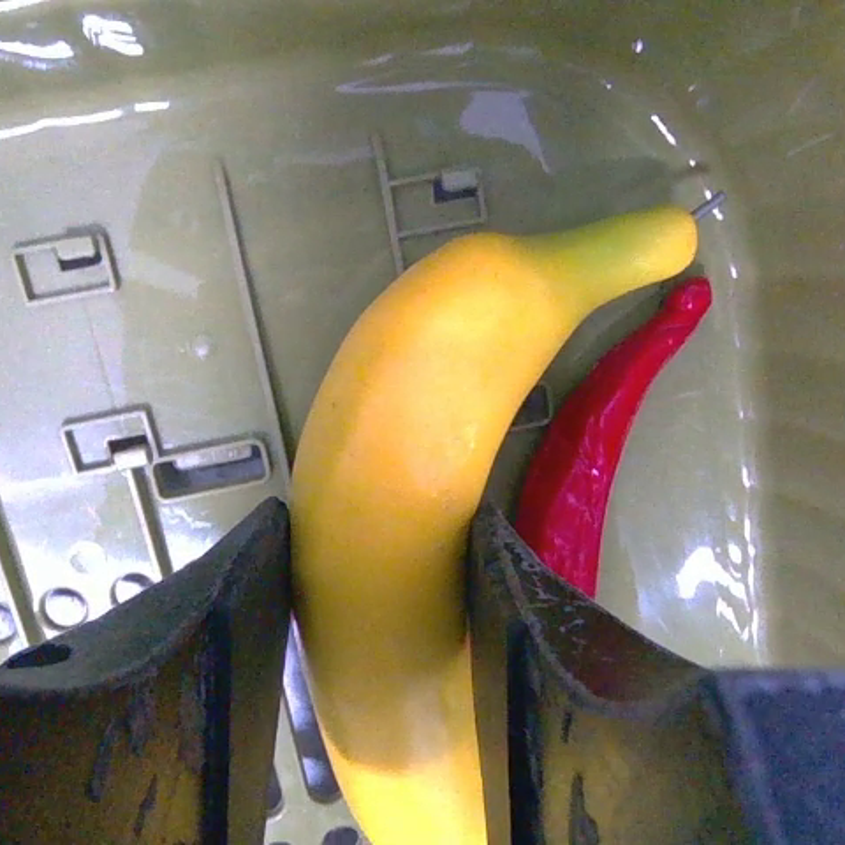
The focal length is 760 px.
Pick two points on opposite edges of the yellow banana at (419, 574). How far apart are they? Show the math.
Actual size ≈ 10.7 cm
Endpoints: (345, 795), (534, 237)
Size in the image = sqrt((534 - 345)^2 + (795 - 237)^2) = 589 px
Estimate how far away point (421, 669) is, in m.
0.129
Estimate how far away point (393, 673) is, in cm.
12.8
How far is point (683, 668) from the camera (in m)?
0.074
